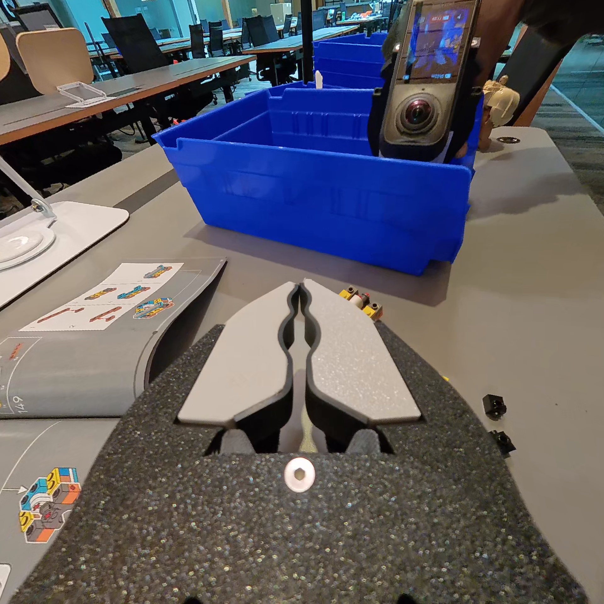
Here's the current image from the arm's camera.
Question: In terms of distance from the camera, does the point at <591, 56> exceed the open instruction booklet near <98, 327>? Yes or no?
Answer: yes

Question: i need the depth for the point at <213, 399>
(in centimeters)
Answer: The depth of the point at <213, 399> is 6.8 cm.

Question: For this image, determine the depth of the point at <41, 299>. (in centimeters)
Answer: Along the camera's viewing axis, the point at <41, 299> is 25.4 cm out.

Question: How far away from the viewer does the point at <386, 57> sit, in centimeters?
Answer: The distance from the camera to the point at <386, 57> is 21.4 cm.

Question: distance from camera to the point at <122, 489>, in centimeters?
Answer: The camera is separated from the point at <122, 489> by 5.1 cm.

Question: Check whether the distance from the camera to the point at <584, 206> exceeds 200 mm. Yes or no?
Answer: yes

